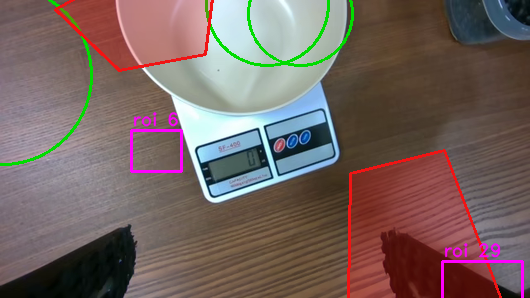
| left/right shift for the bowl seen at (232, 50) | left: 3.2cm |
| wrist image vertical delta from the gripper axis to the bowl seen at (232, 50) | up: 4.5cm |
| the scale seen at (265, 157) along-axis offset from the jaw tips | 17.7cm |
